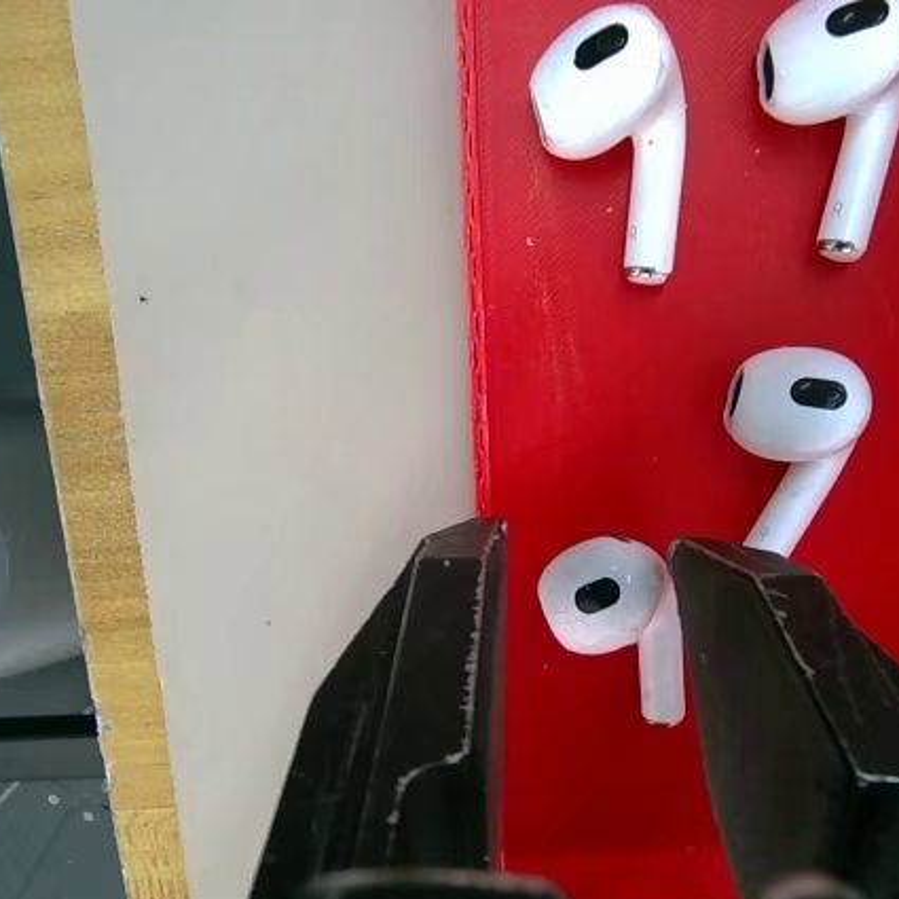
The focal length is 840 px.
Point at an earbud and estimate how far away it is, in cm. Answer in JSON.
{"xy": [834, 58], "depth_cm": 9.7}
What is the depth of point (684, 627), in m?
0.099
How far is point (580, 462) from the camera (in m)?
0.116
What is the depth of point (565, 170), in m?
0.108
